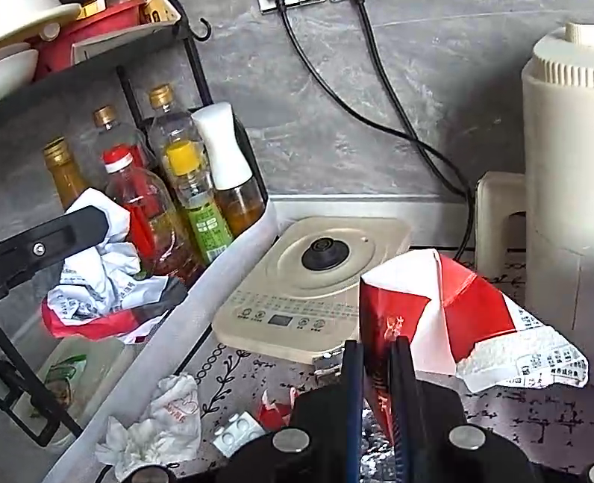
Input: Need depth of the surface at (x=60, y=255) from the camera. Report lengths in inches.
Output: 7.5 in.
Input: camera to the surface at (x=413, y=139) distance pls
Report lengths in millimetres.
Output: 486 mm.
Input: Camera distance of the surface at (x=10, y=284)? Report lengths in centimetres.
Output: 16.1 cm.
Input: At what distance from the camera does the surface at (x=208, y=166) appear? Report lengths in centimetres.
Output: 57.4 cm.
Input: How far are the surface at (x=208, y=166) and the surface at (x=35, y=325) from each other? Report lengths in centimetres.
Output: 33.0 cm.
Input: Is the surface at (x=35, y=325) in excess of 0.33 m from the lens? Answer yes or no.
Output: Yes.
